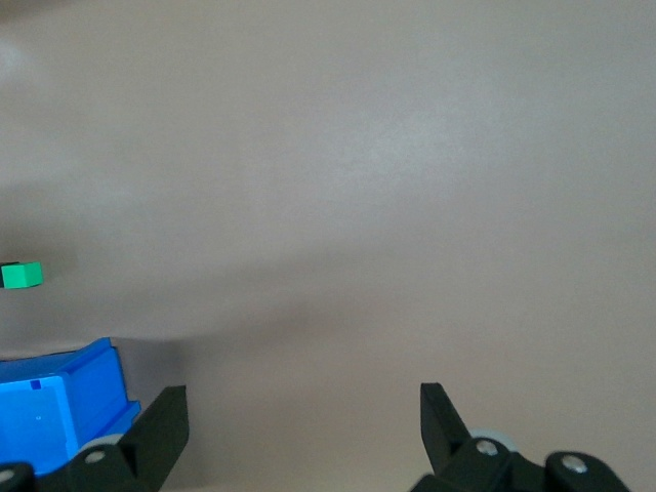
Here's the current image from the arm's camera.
Relative to the camera, the green cube at pixel (22, 274) sits at a depth of 58.9 centimeters.
The spot at (236, 292) is at a depth of 63.0 centimeters.
The distance from the spot at (376, 210) to the green cube at pixel (22, 274) is 54.2 centimeters.
Looking through the camera, the spot at (376, 210) is about 60.3 centimeters away.
From the viewpoint of this photo, the spot at (547, 180) is 58.6 centimeters away.
From the spot at (308, 47) to the spot at (236, 292) it is 38.4 centimeters.
The distance from the camera to the spot at (550, 151) is 57.9 centimeters.
